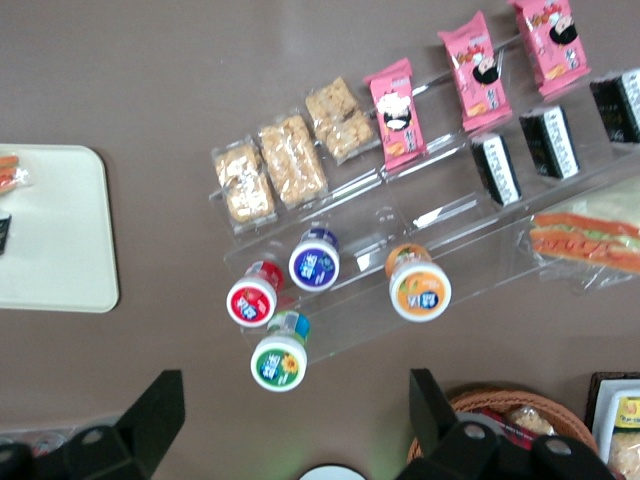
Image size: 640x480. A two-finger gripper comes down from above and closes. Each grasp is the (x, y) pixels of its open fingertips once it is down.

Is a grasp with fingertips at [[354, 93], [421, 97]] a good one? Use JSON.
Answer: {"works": true}

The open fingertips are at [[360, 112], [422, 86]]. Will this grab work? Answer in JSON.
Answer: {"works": true}

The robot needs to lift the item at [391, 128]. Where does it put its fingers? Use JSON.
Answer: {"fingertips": [[369, 127], [420, 112]]}

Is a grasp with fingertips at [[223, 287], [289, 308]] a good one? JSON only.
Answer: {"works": true}

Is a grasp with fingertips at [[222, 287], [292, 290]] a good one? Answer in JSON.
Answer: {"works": true}

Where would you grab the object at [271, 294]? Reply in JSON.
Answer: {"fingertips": [[229, 277], [284, 310]]}

